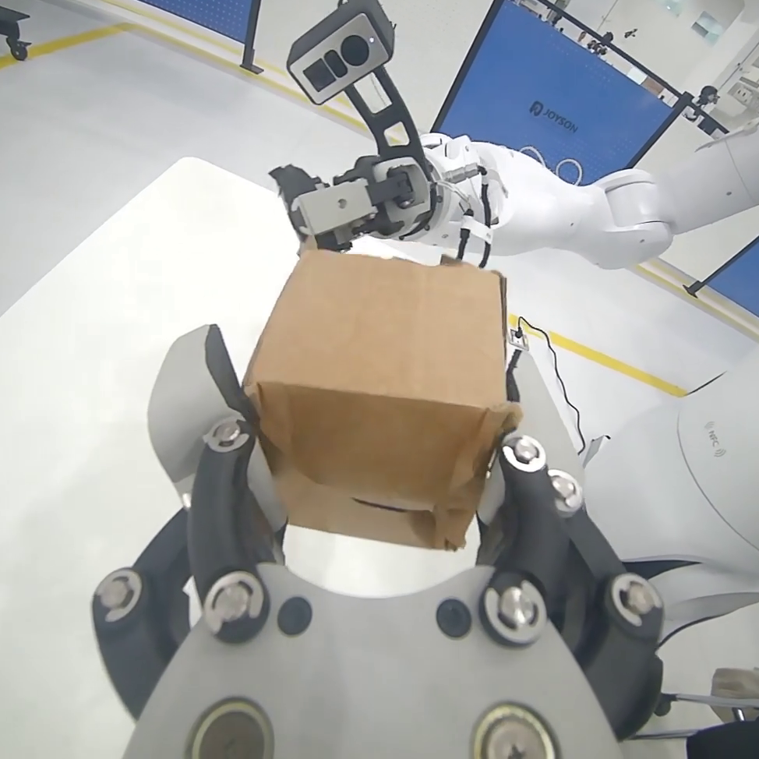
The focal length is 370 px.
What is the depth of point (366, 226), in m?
0.23
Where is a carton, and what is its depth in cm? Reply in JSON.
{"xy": [383, 356], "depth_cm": 10.0}
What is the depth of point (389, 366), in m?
0.10
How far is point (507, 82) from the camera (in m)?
2.51
